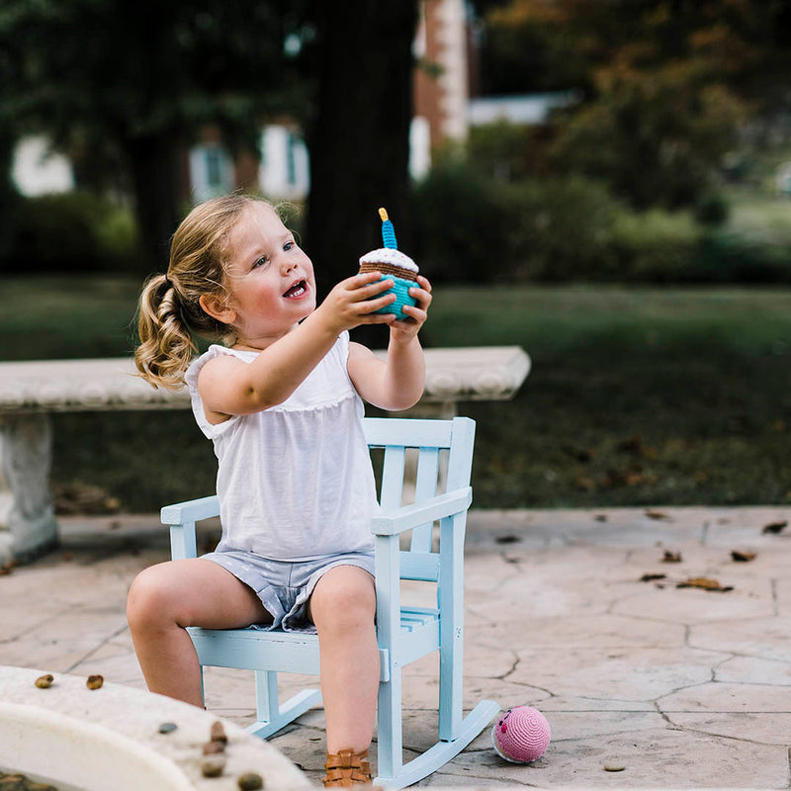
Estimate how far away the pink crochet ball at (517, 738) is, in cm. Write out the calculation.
Opposite edges: (491, 735), (551, 735)
True span ≈ 14.6 cm
Span in the image = 551 - 491 = 60 px
Focal length ≈ 1150 px
Depth = focal length · true span / span in the image = 1150 · 14.6 / 60 = 279.8 cm
